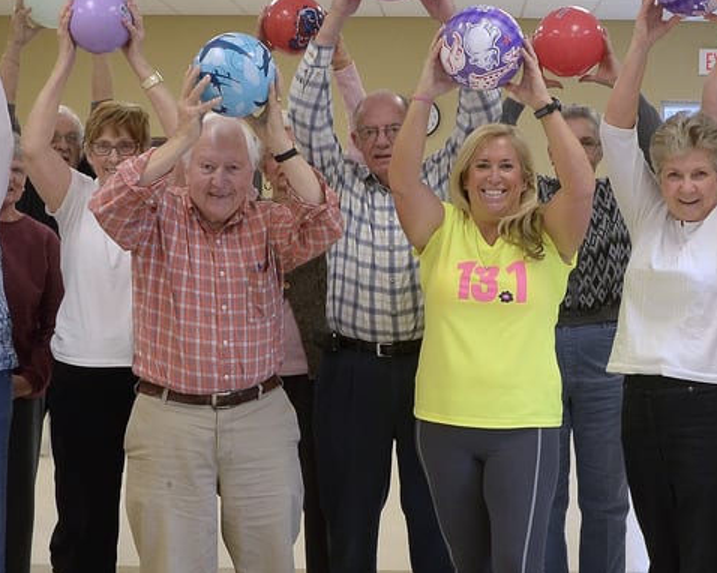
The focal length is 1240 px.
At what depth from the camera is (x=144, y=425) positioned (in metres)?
2.97

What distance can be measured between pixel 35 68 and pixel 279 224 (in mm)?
10418

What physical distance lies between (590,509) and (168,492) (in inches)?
54.1

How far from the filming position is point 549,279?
2.92 metres

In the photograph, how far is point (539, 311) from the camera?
114 inches

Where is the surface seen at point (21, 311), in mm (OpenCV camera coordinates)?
(-972, 72, 3649)

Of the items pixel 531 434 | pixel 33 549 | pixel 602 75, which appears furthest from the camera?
pixel 33 549

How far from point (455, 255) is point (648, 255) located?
0.46 metres

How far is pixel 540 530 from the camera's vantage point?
289cm

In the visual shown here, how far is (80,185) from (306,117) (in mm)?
641

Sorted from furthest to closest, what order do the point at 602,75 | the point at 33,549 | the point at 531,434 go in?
1. the point at 33,549
2. the point at 602,75
3. the point at 531,434

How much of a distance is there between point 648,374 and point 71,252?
5.05 ft

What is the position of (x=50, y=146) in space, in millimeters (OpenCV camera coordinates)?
(-810, -369, 3327)

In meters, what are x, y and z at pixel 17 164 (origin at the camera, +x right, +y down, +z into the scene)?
(-0.99, -0.35, 3.66)

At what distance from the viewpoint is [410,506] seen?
3.24 metres

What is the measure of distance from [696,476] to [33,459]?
6.55 feet

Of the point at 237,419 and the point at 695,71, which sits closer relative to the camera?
the point at 237,419

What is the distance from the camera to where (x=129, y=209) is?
2898mm

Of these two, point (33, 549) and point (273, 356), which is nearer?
point (273, 356)

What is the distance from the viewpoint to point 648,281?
9.52 feet

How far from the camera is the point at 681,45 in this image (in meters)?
12.3

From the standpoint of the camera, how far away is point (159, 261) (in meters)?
2.96
